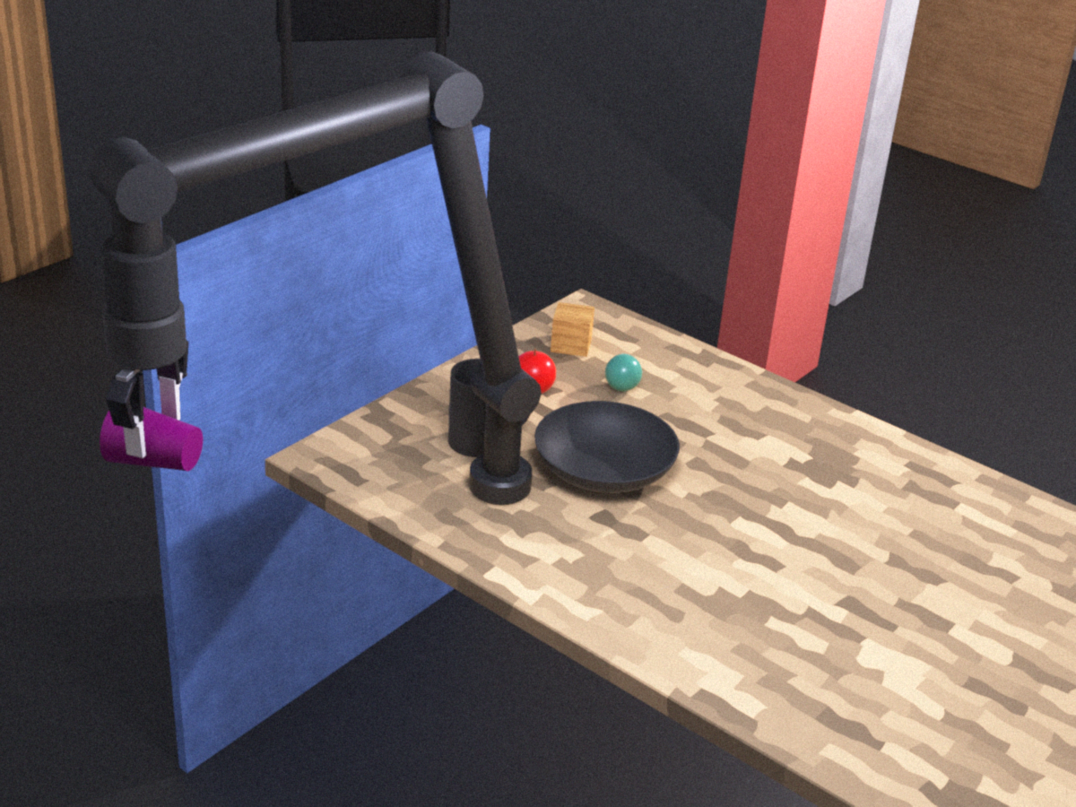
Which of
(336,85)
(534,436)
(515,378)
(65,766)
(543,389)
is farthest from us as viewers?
(336,85)

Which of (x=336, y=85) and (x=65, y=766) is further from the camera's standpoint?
(x=336, y=85)

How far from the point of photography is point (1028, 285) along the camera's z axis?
14.083 feet

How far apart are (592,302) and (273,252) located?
53.9 centimetres

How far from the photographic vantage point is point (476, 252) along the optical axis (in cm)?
178.9

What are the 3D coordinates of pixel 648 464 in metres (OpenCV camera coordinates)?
(0.152, 0.084, 2.096)

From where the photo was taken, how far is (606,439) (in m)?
2.141

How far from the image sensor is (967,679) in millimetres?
1781

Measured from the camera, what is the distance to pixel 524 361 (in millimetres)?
2214

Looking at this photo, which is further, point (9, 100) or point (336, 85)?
point (336, 85)

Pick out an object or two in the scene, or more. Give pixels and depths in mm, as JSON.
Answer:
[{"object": "bowl", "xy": [606, 446], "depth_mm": 2135}, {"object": "ball", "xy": [623, 372], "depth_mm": 2233}]

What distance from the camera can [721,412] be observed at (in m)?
2.237

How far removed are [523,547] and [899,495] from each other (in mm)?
536

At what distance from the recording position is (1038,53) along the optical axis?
467.2 cm

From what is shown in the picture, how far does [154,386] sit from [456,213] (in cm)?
63.8

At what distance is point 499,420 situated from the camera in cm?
195.7

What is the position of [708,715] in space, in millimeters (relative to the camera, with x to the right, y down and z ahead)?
(191, 348, 1705)

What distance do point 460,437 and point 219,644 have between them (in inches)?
27.07
